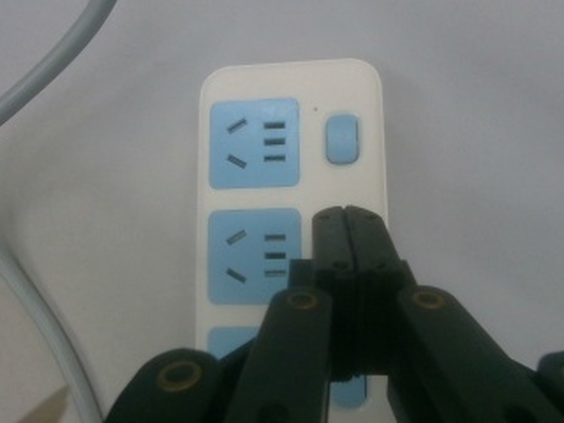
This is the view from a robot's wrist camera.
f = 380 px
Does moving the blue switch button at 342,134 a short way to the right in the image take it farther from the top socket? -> yes
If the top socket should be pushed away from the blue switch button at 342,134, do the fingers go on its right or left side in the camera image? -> right
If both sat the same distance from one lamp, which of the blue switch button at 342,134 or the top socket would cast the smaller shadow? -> the blue switch button
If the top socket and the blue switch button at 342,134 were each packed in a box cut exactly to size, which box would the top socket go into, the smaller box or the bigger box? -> the bigger box
